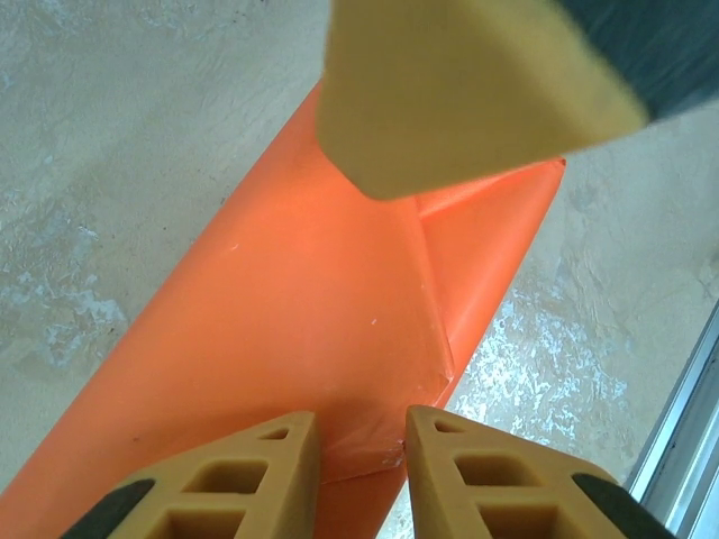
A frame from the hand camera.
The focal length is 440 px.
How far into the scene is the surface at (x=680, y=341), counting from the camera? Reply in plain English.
The distance between the lens and the surface at (x=680, y=341) is 294 millimeters.
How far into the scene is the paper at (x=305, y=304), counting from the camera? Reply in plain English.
The distance between the lens and the paper at (x=305, y=304) is 93 millimeters.
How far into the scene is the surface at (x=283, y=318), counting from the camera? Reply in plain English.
The distance between the lens and the surface at (x=283, y=318) is 92 millimeters.
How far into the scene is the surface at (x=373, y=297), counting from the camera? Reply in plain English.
The distance between the lens and the surface at (x=373, y=297) is 93 millimeters.
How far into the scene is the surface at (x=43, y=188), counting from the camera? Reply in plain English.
The distance between the lens and the surface at (x=43, y=188) is 235 millimeters.
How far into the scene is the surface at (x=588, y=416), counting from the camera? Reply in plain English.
The distance between the lens and the surface at (x=588, y=416) is 270 millimeters.
